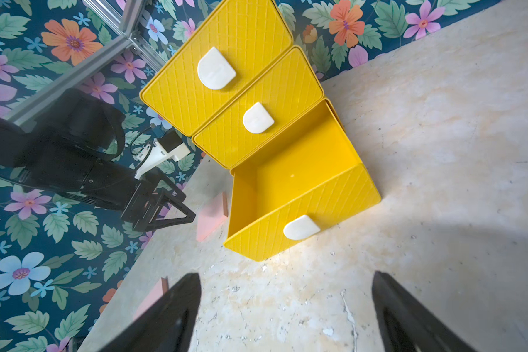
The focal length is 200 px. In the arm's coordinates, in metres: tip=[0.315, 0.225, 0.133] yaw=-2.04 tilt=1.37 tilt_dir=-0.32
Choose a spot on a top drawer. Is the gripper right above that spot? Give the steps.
Top drawer: pixel (245, 28)
Where the gripper would land: (371, 337)
Offset right in the image ≈ 0.008 m, ignoring height (the point only appears left of the landing spot because of the viewpoint)
Offset up in the image ≈ 0.216 m
Image right, in the arm's axes = (cos(yaw), sin(yaw)) = (cos(-2.04), sin(-2.04)) = (-0.452, -0.892)
Image up, in the arm's axes = (-sin(yaw), cos(yaw)) = (0.892, -0.452)
Move = offset right × image right + offset up × image up = 0.008 × (-0.452, -0.892) + 0.216 × (0.892, -0.452) = (0.189, -0.105) m
Goal = tip + move = (0.315, 0.225) + (0.189, -0.105) = (0.504, 0.120) m
Distance to move = √(0.189² + (-0.105)²) = 0.216 m
Lined up (within 0.02 m)? 0.216 ≥ 0.02, so no
